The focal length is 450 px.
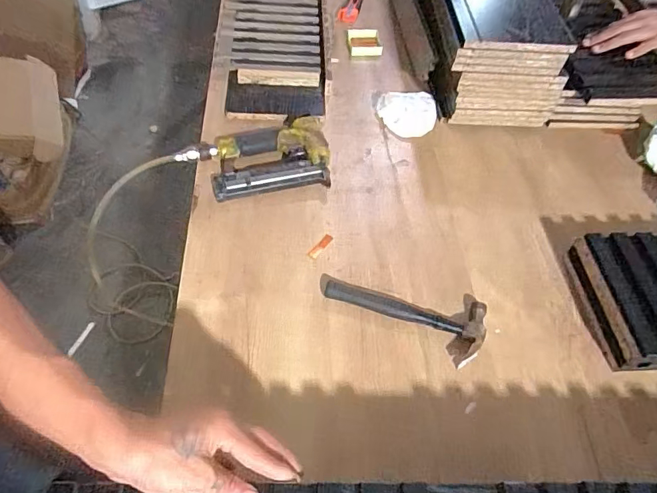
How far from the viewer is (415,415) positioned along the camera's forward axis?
527 mm

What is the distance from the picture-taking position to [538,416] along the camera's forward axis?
536 millimetres

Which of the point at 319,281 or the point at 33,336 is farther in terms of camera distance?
the point at 319,281

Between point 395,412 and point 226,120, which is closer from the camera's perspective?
point 395,412

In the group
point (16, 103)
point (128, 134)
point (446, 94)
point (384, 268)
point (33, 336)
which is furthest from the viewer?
point (128, 134)

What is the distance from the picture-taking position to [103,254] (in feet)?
5.260

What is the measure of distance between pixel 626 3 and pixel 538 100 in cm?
43.0

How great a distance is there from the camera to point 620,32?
2.696 feet

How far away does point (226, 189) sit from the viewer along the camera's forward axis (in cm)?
67.9

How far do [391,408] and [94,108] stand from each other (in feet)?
6.850

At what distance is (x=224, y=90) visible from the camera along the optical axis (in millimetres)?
849

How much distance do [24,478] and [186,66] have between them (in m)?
2.355

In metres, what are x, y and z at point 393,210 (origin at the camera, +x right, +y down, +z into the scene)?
(0.103, -0.058, 0.716)

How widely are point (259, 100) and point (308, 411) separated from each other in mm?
577

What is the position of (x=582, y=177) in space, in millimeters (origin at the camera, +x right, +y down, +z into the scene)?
(438, -119, 779)

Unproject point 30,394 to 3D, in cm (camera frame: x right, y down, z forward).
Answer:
(-21.7, 10.7, 32.2)

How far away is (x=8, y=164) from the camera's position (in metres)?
1.575

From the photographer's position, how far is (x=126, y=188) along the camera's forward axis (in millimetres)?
1691

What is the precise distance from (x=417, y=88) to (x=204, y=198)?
488 mm

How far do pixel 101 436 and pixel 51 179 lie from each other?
1653mm

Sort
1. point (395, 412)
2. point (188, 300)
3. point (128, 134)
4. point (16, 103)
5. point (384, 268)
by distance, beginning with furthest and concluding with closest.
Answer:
point (128, 134) → point (16, 103) → point (384, 268) → point (188, 300) → point (395, 412)

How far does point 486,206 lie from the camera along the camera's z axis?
2.385ft

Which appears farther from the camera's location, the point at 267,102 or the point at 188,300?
the point at 267,102
